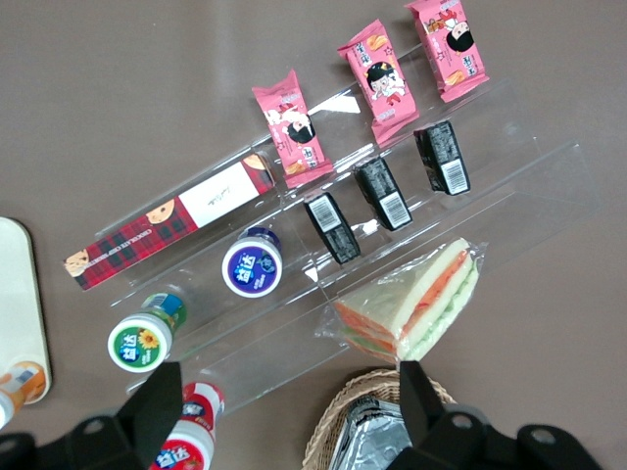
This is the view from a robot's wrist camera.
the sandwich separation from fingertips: 15 centimetres
